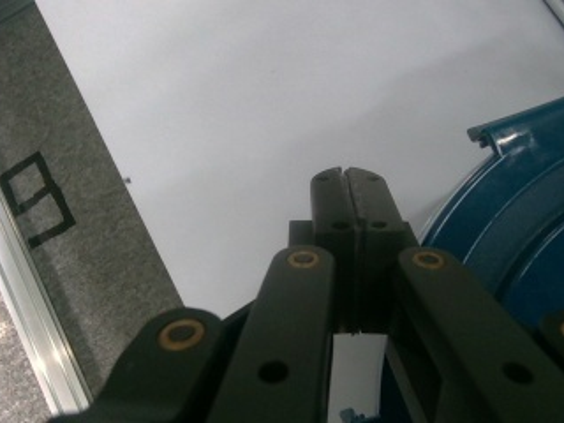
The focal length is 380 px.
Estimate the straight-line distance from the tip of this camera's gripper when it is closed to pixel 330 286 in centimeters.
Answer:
4.1

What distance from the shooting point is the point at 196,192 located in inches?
6.51

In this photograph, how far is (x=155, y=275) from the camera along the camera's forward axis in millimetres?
887

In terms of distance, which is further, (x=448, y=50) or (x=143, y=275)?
(x=143, y=275)

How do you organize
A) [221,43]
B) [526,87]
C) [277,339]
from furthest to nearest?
[221,43], [526,87], [277,339]

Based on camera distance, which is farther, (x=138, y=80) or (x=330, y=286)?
(x=138, y=80)

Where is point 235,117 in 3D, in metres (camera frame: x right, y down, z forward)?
(-0.019, -0.040, 0.166)

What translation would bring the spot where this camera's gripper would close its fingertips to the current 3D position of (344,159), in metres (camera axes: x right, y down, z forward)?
(0.011, -0.017, 0.049)

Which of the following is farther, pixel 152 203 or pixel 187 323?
pixel 152 203

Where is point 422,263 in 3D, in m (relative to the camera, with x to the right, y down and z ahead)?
(0.028, 0.010, 0.075)

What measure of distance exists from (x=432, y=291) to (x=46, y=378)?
105.6 cm

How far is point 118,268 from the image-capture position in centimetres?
90.5

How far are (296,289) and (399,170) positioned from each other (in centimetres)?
9.8

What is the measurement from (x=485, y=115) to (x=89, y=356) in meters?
0.98

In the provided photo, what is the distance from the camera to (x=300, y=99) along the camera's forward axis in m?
0.16

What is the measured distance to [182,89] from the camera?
0.563 ft

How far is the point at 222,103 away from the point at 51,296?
3.099 feet

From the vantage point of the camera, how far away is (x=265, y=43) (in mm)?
167

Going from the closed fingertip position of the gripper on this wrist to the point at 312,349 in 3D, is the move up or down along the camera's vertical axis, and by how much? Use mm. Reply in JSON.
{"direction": "down", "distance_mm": 25}

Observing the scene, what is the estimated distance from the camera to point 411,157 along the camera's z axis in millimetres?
150

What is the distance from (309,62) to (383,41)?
0.03 metres

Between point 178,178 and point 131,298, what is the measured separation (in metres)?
0.81

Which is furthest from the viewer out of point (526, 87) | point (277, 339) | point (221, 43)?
point (221, 43)

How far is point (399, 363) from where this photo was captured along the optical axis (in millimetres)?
77

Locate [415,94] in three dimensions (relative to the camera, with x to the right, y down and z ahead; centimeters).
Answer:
(5.5, -4.9, 15.4)

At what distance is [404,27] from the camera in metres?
0.16

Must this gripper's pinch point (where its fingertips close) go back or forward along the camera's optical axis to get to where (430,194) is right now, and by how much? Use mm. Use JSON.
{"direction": "forward", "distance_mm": 40}
